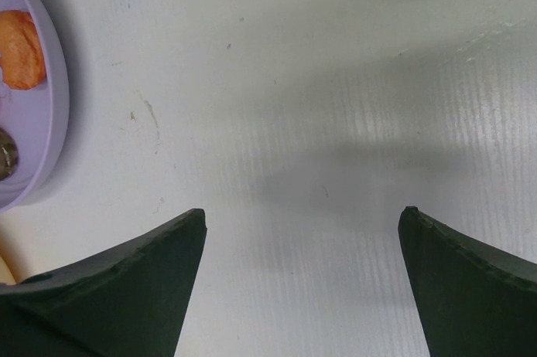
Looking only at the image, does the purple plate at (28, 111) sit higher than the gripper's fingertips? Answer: Yes.
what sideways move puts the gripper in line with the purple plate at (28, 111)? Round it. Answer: Measured sideways from the fingers, the position of the purple plate at (28, 111) is 0.21 m to the left.
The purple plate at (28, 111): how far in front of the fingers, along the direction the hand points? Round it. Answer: Depth-wise, along the approach, the purple plate at (28, 111) lies in front of the fingers by 0.11 m.
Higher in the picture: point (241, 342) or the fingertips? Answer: In the picture, the fingertips appear higher than point (241, 342).
